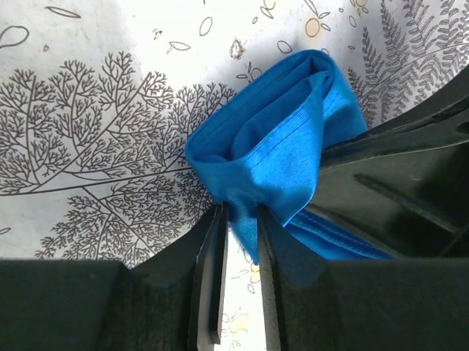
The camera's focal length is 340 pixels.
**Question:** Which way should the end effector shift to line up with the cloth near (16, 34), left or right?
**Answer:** I'd say left.

